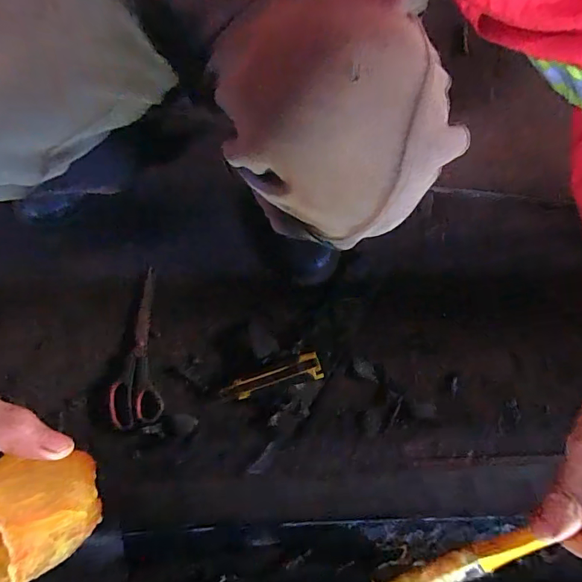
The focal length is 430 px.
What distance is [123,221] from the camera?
0.647m

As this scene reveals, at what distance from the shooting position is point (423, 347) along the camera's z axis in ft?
2.021

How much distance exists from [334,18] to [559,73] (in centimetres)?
18.9

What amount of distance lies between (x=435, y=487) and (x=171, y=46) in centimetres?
62.1

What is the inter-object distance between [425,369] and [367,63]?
481 millimetres

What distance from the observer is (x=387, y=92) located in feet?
0.705

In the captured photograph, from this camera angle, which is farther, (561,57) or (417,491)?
(417,491)

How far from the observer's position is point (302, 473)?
1.925 feet

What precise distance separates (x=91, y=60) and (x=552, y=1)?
1.121 feet

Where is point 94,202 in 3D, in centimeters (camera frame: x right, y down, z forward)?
(-29.1, -13.1, 63.3)

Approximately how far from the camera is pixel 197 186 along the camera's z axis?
65.3cm

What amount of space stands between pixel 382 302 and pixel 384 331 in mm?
42

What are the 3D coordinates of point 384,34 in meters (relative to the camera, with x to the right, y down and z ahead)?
(0.049, -0.134, 0.223)

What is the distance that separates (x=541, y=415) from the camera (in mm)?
607

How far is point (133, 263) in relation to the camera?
64.7 cm

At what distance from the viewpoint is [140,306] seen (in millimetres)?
636

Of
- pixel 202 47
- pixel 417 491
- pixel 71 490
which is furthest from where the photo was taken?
pixel 417 491

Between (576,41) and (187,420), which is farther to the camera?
(187,420)

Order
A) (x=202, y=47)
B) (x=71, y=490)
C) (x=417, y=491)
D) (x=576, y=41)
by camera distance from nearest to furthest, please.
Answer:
(x=71, y=490) < (x=576, y=41) < (x=202, y=47) < (x=417, y=491)

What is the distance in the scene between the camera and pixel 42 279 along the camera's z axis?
595 mm

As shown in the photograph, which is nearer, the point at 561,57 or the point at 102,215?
the point at 561,57

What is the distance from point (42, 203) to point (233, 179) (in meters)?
0.271

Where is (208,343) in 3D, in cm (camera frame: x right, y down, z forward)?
(-12.3, 7.8, 63.4)
